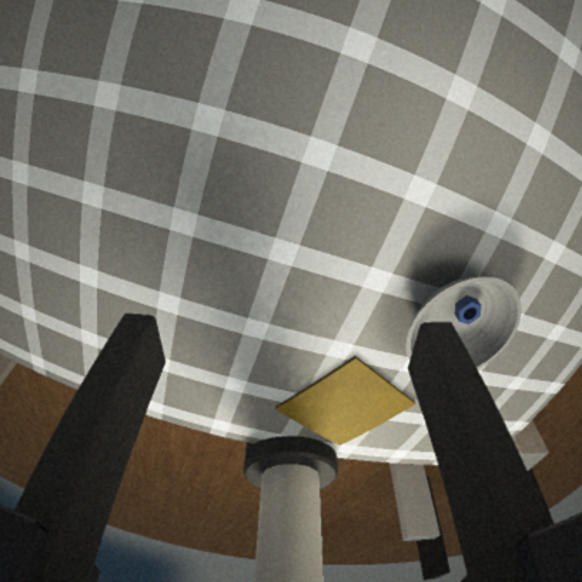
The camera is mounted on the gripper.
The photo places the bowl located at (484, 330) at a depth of 8.9 inches.
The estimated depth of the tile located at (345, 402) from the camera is 10.7 inches.
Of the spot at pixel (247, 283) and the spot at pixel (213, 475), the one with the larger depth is the spot at pixel (213, 475).
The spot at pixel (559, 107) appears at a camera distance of 5.8 inches.
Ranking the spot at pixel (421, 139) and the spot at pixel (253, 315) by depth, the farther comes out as the spot at pixel (253, 315).
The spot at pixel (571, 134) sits 6.1 inches from the camera.
